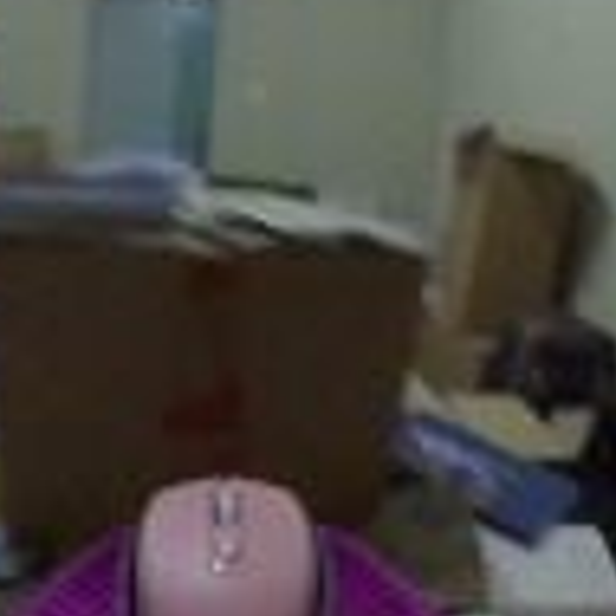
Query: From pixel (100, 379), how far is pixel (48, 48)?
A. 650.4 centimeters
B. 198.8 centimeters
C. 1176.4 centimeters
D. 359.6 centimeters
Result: D
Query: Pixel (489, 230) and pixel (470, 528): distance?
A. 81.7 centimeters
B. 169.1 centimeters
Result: B
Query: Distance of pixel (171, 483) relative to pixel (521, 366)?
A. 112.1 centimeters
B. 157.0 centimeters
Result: B
